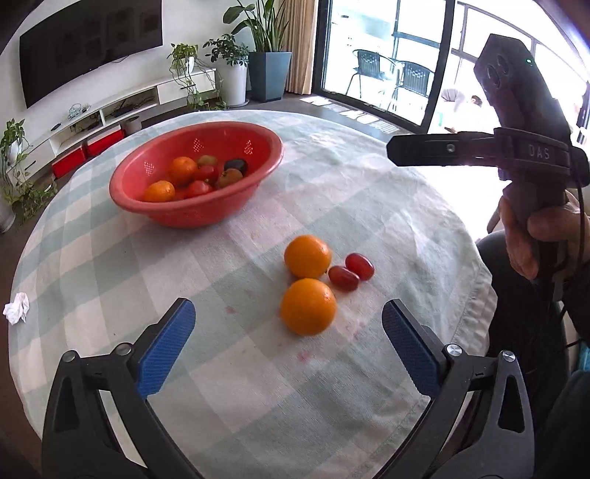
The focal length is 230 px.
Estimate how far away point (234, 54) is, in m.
1.480
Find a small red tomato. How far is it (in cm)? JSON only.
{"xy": [357, 263], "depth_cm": 18.5}
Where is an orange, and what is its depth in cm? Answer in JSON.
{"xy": [308, 306], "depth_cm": 14.0}
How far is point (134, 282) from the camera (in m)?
0.172
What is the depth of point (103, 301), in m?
0.152
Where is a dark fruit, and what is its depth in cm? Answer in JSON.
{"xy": [230, 177], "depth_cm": 24.3}
